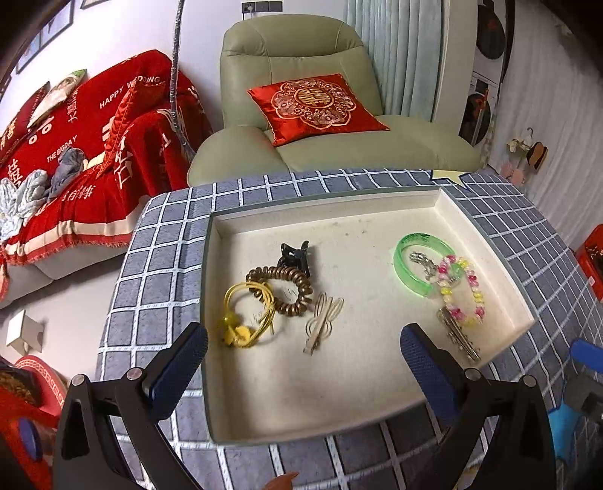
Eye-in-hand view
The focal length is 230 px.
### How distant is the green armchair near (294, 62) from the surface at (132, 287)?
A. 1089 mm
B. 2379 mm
A

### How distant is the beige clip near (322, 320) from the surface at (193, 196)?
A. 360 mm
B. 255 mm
B

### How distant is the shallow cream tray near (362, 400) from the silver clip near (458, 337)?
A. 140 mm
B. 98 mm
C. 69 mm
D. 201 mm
B

